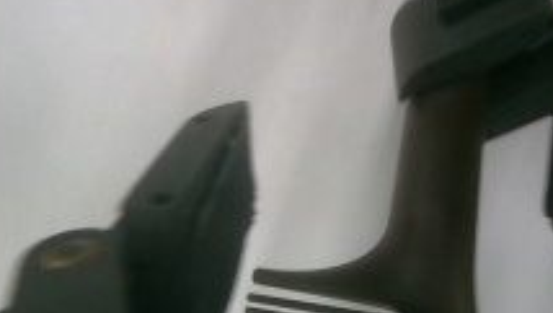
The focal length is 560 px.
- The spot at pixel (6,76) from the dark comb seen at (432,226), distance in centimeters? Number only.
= 15.0
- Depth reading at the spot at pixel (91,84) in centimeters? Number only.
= 19.5
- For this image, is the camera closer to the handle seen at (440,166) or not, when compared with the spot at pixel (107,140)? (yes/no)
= Yes
